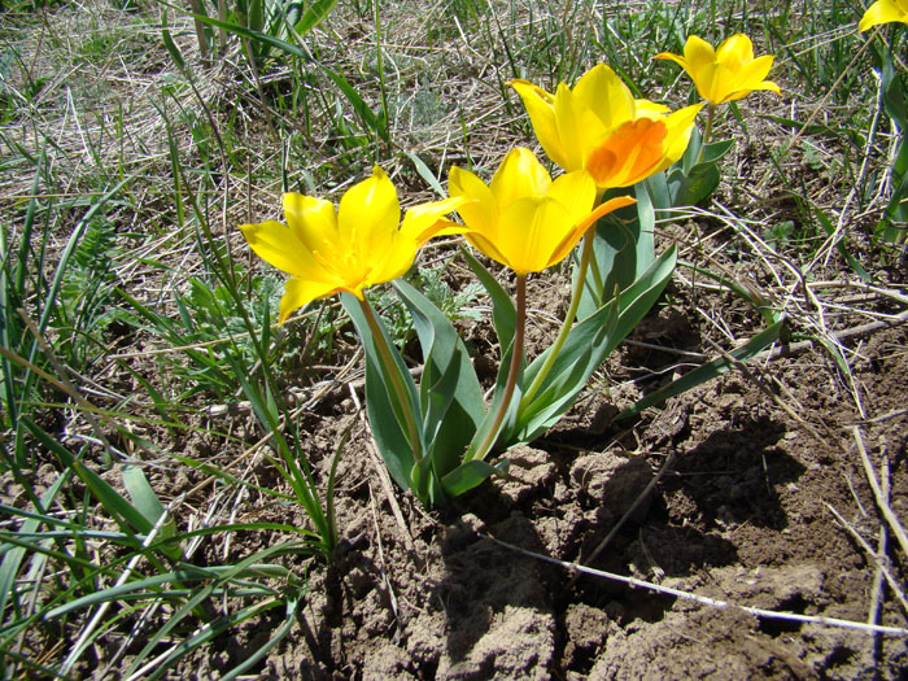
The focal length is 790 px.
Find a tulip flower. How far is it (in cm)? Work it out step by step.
Pixel: (525, 232)
Edges: (484, 455), (533, 155)
Size in the image = sqrt((533 - 484)^2 + (455 - 155)^2) = 304 px
Physical size: about 10.9 cm
Depth = focal length * physical size / size in the image = 790 * 10.9 / 304 = 28.3 cm
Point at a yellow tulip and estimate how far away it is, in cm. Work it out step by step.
Pixel: (346, 239)
Edges: (263, 260), (463, 200)
Size in the image = sqrt((463 - 263)^2 + (260 - 200)^2) = 209 px
Physical size: about 7.6 cm
Depth = focal length * physical size / size in the image = 790 * 7.6 / 209 = 28.7 cm
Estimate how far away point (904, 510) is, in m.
0.310
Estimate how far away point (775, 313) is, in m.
0.406
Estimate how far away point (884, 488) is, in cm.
31.7
